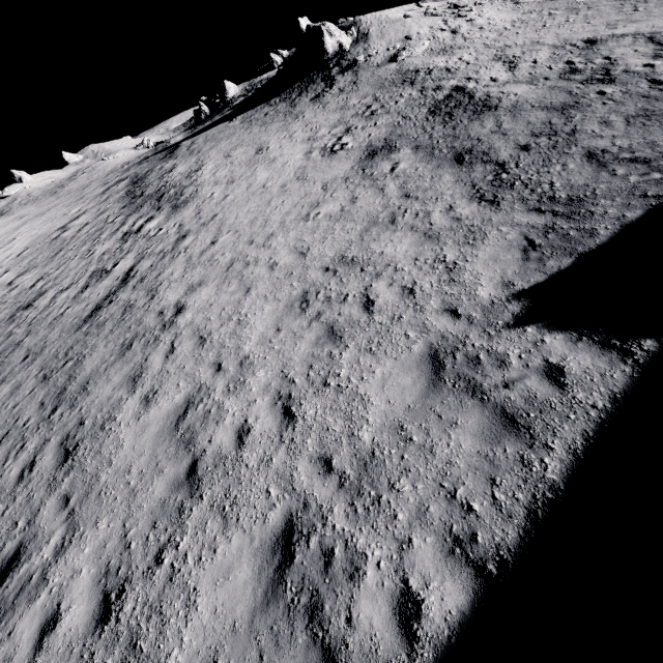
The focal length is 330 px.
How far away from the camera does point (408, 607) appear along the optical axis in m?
4.07

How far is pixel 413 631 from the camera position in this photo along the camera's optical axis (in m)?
3.89

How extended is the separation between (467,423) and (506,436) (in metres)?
0.58

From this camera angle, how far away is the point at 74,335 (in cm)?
1192

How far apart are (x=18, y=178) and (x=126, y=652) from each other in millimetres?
94156

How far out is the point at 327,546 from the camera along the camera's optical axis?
16.0 feet

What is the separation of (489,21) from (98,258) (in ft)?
96.3

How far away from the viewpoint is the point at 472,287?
299 inches

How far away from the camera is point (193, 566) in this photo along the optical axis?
530cm

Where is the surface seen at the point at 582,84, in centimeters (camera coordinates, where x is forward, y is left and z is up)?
(1286, -974, 958)

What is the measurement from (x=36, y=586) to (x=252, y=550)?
13.9 ft

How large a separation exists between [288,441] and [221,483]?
1.43 metres

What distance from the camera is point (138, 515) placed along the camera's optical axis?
6.27 metres

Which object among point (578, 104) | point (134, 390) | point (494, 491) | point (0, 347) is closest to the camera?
point (494, 491)

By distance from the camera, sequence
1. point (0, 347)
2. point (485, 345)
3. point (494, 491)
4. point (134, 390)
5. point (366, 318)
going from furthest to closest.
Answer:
1. point (0, 347)
2. point (134, 390)
3. point (366, 318)
4. point (485, 345)
5. point (494, 491)

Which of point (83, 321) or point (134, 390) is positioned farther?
point (83, 321)

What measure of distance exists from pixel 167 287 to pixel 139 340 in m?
2.61

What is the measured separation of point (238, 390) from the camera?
7711mm

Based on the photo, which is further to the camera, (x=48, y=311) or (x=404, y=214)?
(x=48, y=311)

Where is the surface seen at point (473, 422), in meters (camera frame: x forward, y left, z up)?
(5.42, -2.33, -1.48)

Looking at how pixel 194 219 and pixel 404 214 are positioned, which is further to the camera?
pixel 194 219

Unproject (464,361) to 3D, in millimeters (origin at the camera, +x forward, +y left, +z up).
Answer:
(6324, -2540, -563)

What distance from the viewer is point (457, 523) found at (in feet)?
14.8
